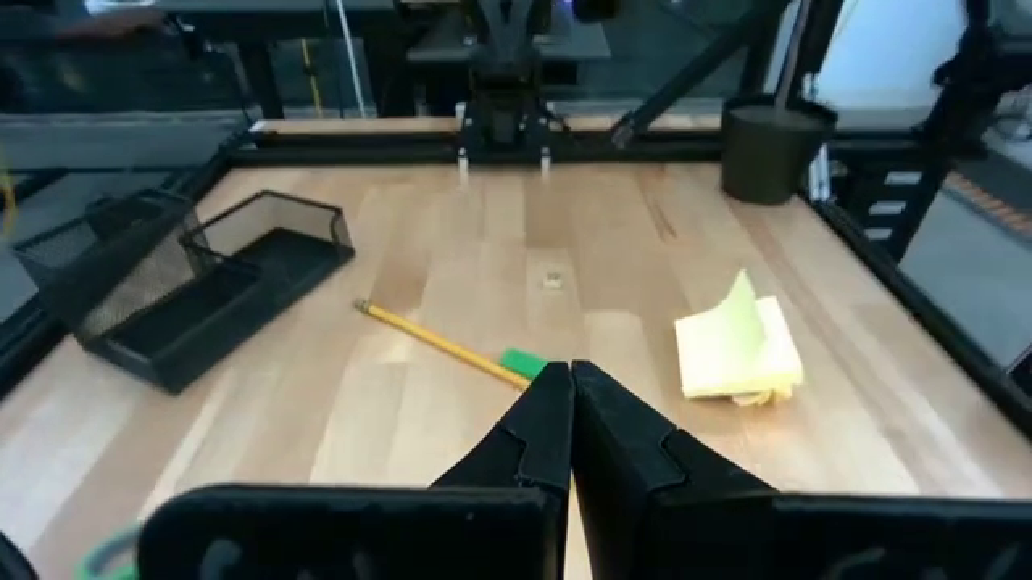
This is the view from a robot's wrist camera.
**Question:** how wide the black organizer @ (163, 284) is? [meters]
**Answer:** That'd be about 0.141 m.

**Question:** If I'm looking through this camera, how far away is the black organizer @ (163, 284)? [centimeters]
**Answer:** It's about 42.2 cm away.

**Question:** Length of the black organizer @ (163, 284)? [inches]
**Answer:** Roughly 7.9 in at its longest.

